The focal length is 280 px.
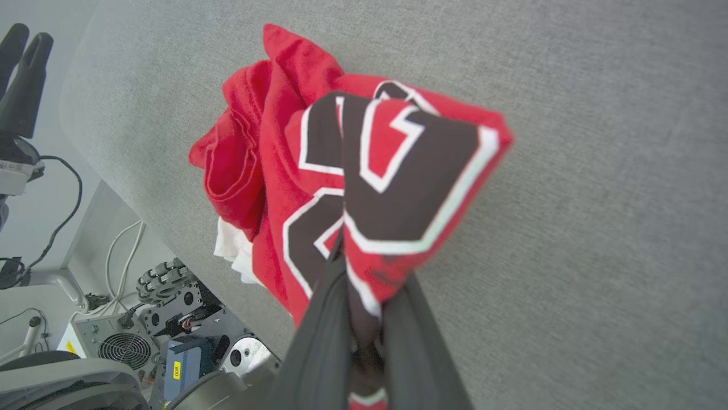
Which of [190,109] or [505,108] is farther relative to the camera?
[190,109]

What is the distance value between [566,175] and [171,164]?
323 mm

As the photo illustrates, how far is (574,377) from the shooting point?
141mm

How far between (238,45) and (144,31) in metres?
0.170

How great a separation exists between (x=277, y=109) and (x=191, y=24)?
23.5cm

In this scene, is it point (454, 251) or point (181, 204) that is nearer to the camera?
point (454, 251)

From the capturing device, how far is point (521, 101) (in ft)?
0.536

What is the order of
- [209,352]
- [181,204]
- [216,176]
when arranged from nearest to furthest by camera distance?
[216,176] < [181,204] < [209,352]

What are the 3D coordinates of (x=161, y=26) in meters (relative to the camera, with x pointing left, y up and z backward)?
(0.229, 0.198, -0.308)

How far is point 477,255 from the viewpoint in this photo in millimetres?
163

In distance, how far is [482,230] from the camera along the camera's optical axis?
0.163 m

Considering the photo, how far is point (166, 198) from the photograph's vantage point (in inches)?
10.64

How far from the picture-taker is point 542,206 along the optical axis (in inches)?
6.04

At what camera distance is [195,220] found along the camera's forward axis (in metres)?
0.252

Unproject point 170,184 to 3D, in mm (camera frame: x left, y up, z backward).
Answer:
(188, 15, -269)

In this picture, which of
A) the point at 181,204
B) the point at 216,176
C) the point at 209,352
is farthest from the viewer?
the point at 209,352

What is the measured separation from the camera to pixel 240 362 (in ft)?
1.481

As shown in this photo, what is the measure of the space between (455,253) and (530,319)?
0.052 meters

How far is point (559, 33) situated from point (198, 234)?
1.016 feet

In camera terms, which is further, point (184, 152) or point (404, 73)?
point (184, 152)

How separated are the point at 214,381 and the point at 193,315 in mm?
158

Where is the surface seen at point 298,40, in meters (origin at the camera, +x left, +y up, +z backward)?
(0.040, 0.099, -0.172)

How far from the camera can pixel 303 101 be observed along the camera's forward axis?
16.7 centimetres
